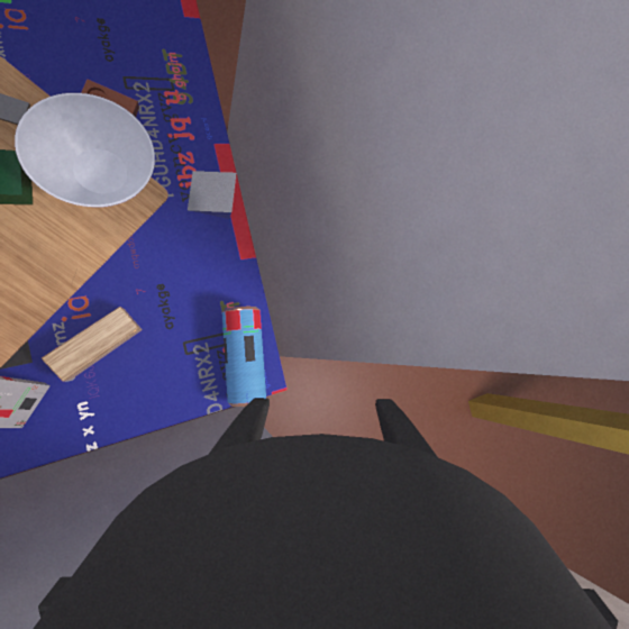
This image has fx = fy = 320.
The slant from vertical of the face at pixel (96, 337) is 90°.
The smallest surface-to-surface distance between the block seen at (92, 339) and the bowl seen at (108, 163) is 12 cm.
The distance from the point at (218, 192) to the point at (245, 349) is 24 cm.
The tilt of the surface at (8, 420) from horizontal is 61°.
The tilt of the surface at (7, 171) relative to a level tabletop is 0°.
